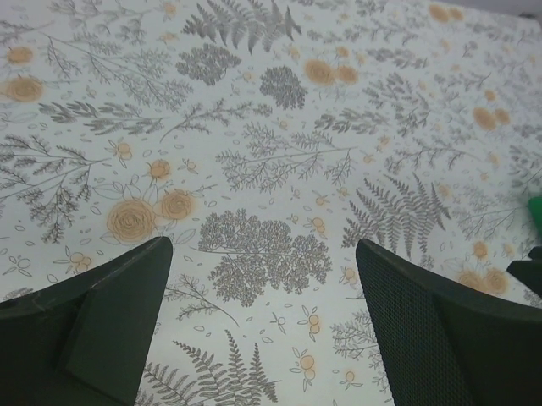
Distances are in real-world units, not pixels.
measured distance point (492, 95) to point (85, 268): 0.594 m
point (46, 85) depth from viewpoint: 0.309 m
point (32, 247)–point (46, 85) distance: 0.156 m
range to point (32, 247): 0.261 m
point (85, 268)-point (256, 186) closer to camera: point (85, 268)
point (296, 121) observed depth: 0.379 m
lens-to-point (492, 95) distance: 0.506 m
camera depth of point (435, 57): 0.497 m
